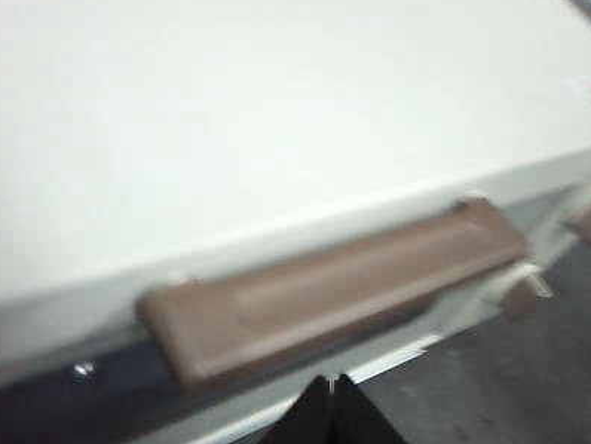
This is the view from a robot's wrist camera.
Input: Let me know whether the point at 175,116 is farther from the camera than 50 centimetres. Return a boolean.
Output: False
